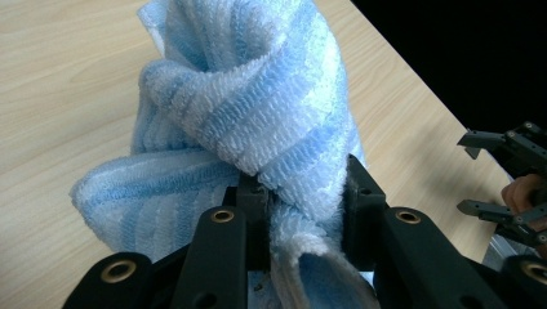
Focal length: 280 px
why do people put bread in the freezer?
Freezing bread slows mold and staling, so it keeps longer.
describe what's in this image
A black gripper is holding a bunched-up blue and white striped cloth over a light wood-look surface, with part of another black gripper and some fingers at the right edge.
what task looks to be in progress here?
Someone seems to be picking up or folding a cloth with a gripper.
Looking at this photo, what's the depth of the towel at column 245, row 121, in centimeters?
7.9 centimetres
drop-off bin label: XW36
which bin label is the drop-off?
The drop-off bin label is XW36.
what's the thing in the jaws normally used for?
Drying or wiping things
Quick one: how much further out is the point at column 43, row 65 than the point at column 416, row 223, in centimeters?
17.4 centimetres
